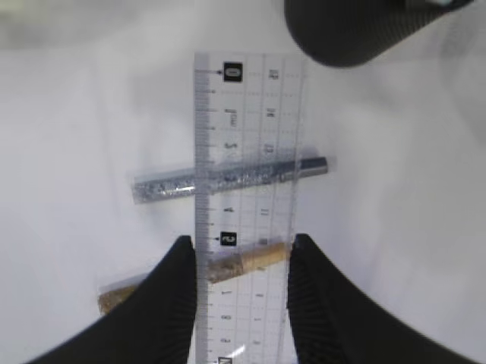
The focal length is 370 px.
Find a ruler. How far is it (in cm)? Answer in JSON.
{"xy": [247, 94], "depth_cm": 10.2}
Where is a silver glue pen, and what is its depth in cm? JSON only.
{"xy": [149, 191], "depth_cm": 25.0}
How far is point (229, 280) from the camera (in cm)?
12.1
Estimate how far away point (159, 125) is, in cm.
25.3
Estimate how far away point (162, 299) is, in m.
0.081
